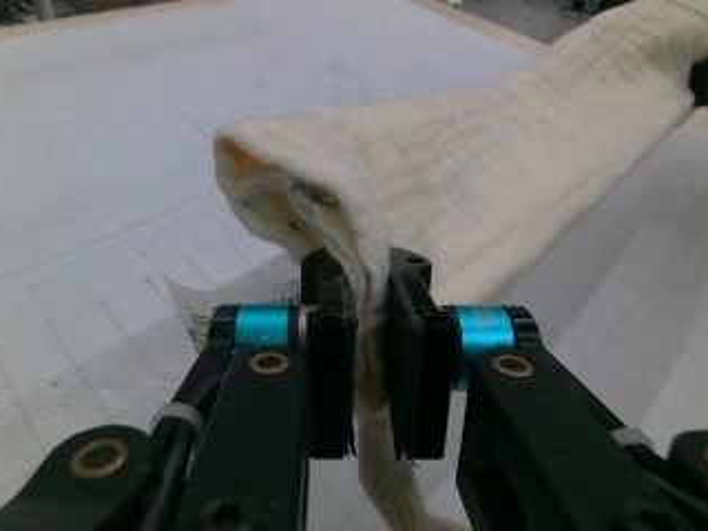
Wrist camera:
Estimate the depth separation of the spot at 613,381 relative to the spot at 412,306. Close to 11.2 cm.
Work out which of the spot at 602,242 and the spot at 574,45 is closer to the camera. The spot at 574,45 is in front.
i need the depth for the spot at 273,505 I'd say 5.2 cm.
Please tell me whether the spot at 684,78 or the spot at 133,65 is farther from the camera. the spot at 133,65
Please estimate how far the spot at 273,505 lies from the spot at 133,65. The distance is about 34.6 cm.
